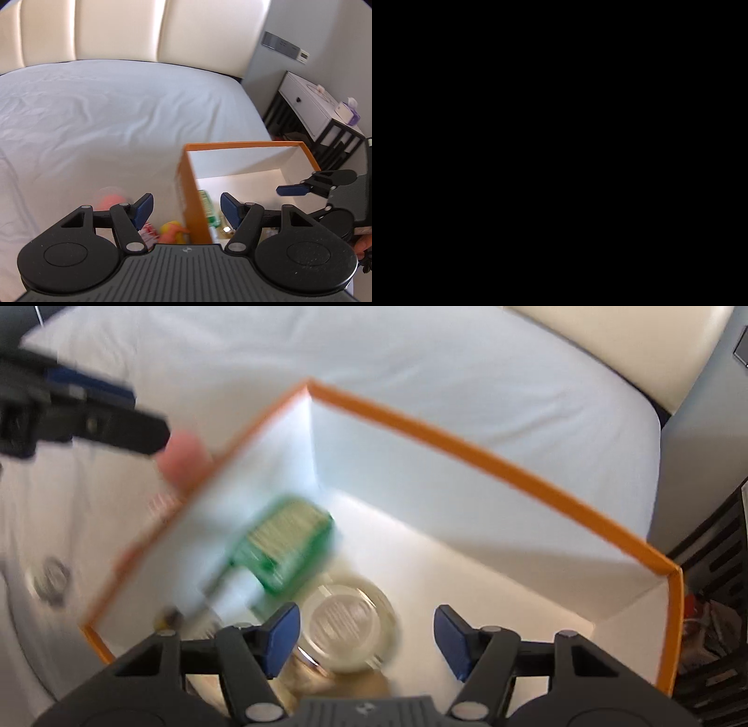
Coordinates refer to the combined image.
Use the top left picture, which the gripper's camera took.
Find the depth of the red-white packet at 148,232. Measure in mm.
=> ~265 mm
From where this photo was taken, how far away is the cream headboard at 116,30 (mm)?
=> ~626 mm
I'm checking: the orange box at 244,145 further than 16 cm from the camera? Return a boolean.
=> true
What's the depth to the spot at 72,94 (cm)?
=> ~51.4 cm
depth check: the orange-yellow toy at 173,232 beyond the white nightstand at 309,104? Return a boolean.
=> false
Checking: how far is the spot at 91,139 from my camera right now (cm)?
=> ~39.5 cm
